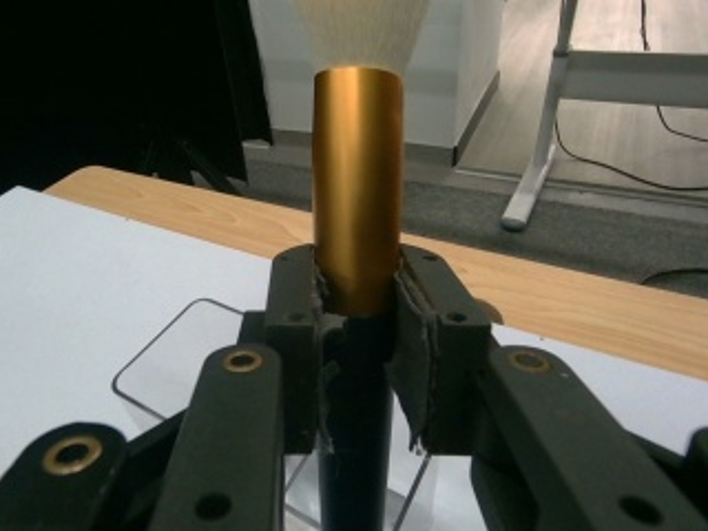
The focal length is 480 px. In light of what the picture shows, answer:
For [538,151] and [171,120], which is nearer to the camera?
[171,120]

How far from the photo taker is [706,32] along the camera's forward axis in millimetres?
2820

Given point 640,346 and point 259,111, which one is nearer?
point 640,346

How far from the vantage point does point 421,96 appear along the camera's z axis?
69.36 inches

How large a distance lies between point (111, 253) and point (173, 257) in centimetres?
6.5

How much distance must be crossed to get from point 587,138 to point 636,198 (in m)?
0.431

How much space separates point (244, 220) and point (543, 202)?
1.377 meters

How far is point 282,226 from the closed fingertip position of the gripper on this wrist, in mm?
385

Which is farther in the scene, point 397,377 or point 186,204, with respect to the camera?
point 186,204

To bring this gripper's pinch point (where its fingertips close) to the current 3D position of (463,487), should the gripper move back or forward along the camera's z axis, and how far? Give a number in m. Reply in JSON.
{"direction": "forward", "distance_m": 0.145}

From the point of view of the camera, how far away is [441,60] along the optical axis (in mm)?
1669

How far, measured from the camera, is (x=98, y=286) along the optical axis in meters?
0.399

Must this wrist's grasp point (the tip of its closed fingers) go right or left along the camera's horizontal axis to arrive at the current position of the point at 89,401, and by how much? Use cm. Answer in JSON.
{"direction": "left", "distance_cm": 17.7}

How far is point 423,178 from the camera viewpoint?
180.6 centimetres

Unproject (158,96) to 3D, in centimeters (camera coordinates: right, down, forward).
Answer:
(-58.9, -50.9, 139.1)

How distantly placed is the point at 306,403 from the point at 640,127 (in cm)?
232.8

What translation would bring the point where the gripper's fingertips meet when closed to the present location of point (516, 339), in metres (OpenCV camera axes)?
(0.109, 0.041, 0.217)

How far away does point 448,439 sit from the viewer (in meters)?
0.082

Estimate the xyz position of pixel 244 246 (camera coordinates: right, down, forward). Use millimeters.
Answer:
(-108, -18, 464)

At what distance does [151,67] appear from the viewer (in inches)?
52.35

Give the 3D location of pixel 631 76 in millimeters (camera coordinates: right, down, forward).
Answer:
(820, -563, 1505)

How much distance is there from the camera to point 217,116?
4.556ft

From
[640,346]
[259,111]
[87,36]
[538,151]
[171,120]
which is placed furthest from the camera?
[259,111]

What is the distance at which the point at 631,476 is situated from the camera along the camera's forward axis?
54mm

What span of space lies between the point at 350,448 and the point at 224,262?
0.333m

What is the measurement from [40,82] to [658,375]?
1258 mm

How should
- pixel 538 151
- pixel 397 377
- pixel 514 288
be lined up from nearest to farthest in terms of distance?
pixel 397 377 → pixel 514 288 → pixel 538 151
